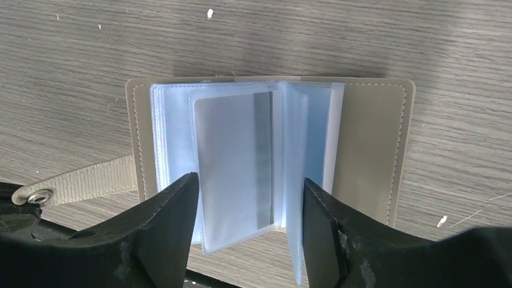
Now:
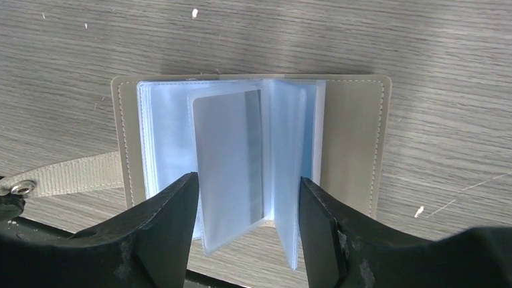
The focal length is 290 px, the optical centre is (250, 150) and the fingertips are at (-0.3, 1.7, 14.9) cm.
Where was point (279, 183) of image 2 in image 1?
[290, 188]
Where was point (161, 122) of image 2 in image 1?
[174, 125]
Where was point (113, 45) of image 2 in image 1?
[127, 46]
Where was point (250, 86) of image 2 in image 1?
[262, 87]
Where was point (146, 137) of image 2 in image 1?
[158, 140]
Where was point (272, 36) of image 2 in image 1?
[289, 37]
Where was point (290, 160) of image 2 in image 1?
[301, 165]
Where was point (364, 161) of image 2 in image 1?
[382, 167]
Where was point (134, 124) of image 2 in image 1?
[148, 127]
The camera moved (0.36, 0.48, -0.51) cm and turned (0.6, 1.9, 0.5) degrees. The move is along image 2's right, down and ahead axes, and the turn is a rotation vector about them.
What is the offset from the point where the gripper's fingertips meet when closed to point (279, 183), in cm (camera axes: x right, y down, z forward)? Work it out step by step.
In image 1: (290, 188)
Lens distortion: small
Without the rotation = (290, 188) rotated by (-0.6, -1.9, -0.5) degrees = (281, 191)
Disparity in y = 191 - 183 = 8 px, too small to triangulate
Depth by eye ≈ 16.9 cm
Right of the camera = (x - centre x) * depth / focal length = (279 - 250) * 16.9 / 290 = 1.7 cm
Down from the camera = (y - centre y) * depth / focal length = (183 - 150) * 16.9 / 290 = 1.9 cm
Offset = (right, down, depth) - fingertips = (1.7, 1.9, 16.9) - (-0.3, 1.7, 14.9) = (2.0, 0.2, 2.0) cm
Between the fingers? maybe
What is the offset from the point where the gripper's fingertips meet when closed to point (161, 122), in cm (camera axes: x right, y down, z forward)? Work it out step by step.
In image 1: (174, 125)
Lens distortion: small
Without the rotation = (174, 125) rotated by (-0.6, -1.9, -0.5) degrees = (163, 129)
Disparity in y = 129 - 122 = 7 px, too small to triangulate
Depth by eye ≈ 16.0 cm
Right of the camera = (x - centre x) * depth / focal length = (161 - 250) * 16.0 / 290 = -4.9 cm
Down from the camera = (y - centre y) * depth / focal length = (122 - 150) * 16.0 / 290 = -1.5 cm
Offset = (right, down, depth) - fingertips = (-4.9, -1.5, 16.0) - (-0.3, 1.7, 14.9) = (-4.6, -3.2, 1.1) cm
Between the fingers? no
